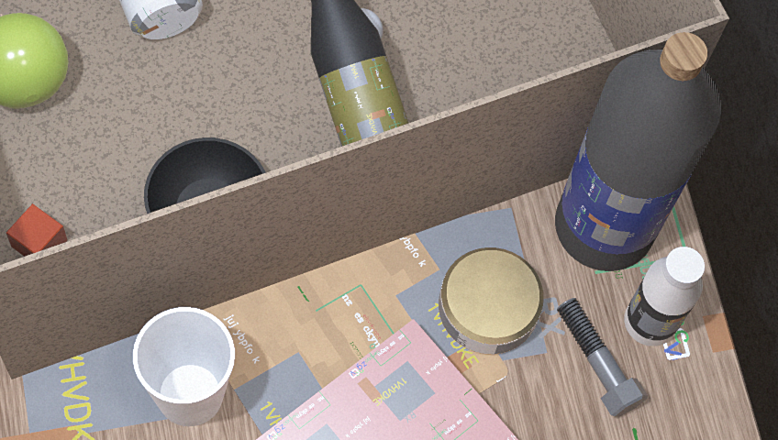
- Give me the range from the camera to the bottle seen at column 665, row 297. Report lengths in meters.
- approximately 1.33 m
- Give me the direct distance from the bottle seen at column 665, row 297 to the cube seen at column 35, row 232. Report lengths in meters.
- approximately 0.51 m
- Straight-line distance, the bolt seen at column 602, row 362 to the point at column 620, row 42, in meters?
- approximately 0.30 m
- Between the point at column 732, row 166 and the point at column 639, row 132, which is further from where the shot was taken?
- the point at column 732, row 166
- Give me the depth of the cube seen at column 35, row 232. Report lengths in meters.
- approximately 1.38 m
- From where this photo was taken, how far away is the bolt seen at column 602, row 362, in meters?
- approximately 1.38 m
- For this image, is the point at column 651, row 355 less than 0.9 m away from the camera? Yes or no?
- no
